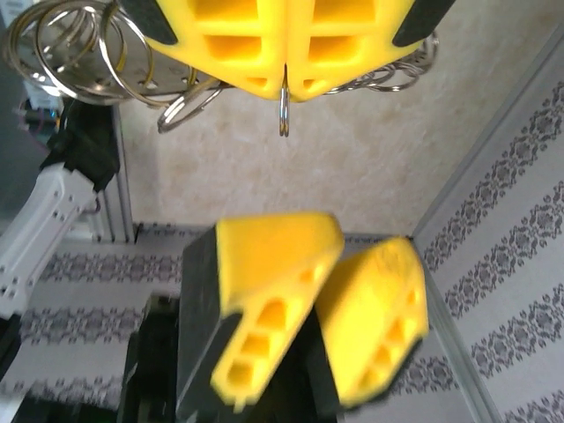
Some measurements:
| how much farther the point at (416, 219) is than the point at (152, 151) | 10.3 inches |
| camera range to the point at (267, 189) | 29.7 inches |
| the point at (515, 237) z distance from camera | 27.0 inches |
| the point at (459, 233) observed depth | 32.7 inches |
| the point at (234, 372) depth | 4.2 inches |
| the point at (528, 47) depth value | 23.5 inches |
